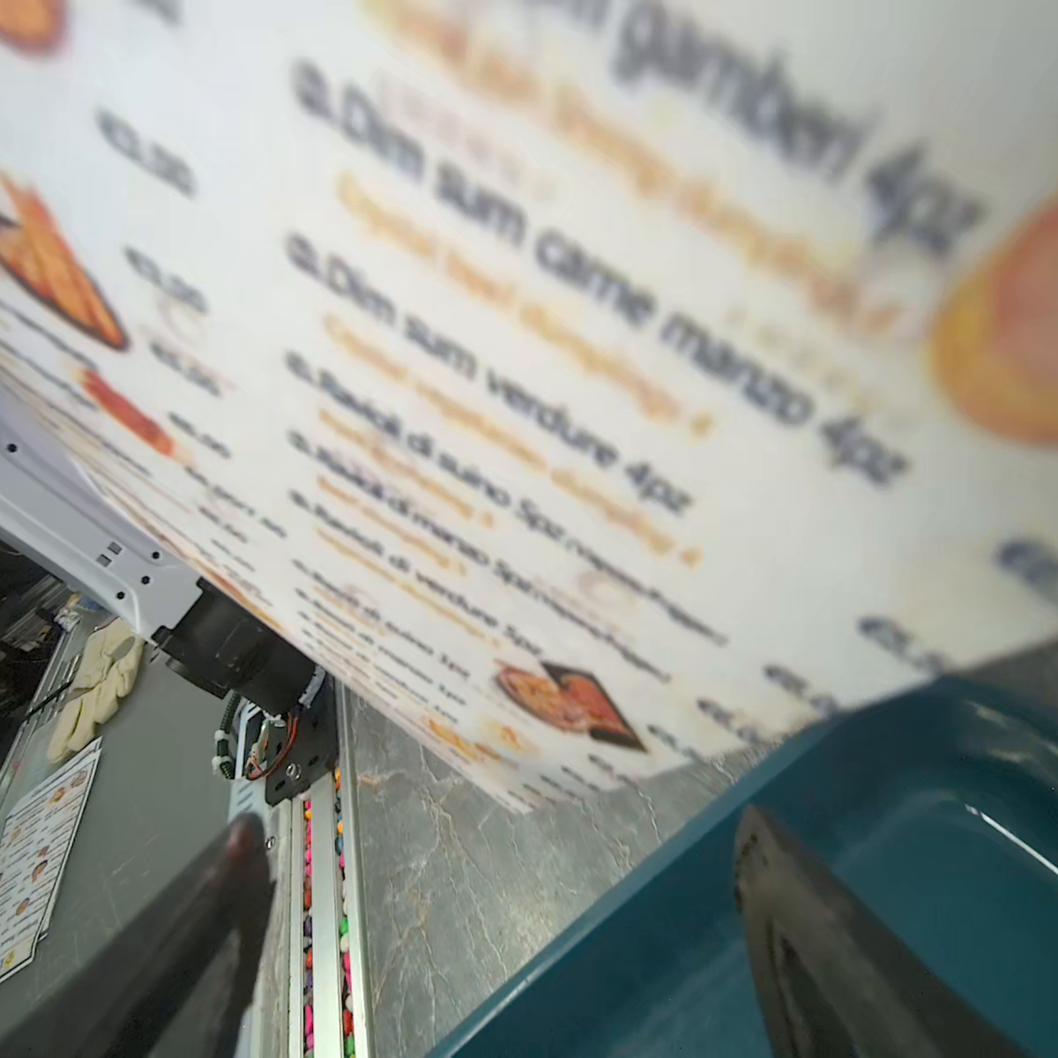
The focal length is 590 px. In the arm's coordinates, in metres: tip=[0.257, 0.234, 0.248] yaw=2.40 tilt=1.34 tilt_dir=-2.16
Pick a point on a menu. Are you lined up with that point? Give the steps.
Menu: at (673, 368)
Going straight down, the gripper lands: below the image
Error right in the image ~ 0.051 m
Error up in the image ~ 0.009 m
Image right, in the arm's axes = (cos(yaw), sin(yaw)) = (cos(2.40), sin(2.40)) = (-0.737, 0.675)
Image up, in the arm's axes = (-sin(yaw), cos(yaw)) = (-0.675, -0.737)
Move = error right * image right + error up * image up = 0.051 * (-0.737, 0.675) + 0.009 * (-0.675, -0.737) = (-0.044, 0.028) m
Target = tip + move = (0.257, 0.234) + (-0.044, 0.028) = (0.213, 0.262) m
Length of the move = sqrt((-0.044)**2 + 0.028**2) = 0.052 m
Lined up (within 0.02 m)? 0.052 >= 0.02, so no
